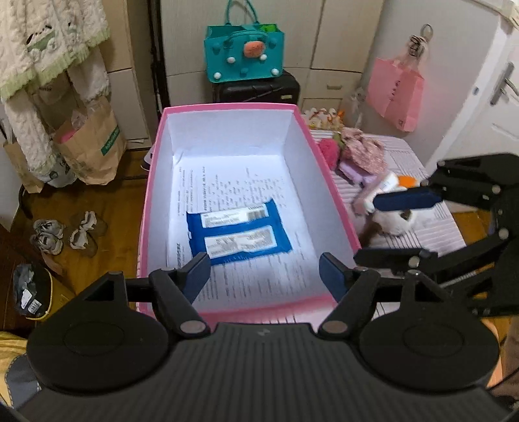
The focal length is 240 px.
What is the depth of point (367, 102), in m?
1.075
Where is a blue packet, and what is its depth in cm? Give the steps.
Pixel: (249, 232)
Opposite edges: (189, 241), (282, 225)
Span in the image = √((282 - 189)² + (241 - 225)²) = 94 px
Physical span ≈ 12.4 cm
Distance from the camera = focal length · physical span / span in the image = 240 · 12.4 / 94 = 31.7 cm
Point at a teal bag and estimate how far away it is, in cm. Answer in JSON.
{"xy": [238, 52], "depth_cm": 75.3}
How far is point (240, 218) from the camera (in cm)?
32.6
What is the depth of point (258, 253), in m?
0.303
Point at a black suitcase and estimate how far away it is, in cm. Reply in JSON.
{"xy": [283, 88], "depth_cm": 90.6}
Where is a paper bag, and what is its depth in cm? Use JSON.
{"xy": [94, 150], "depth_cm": 82.9}
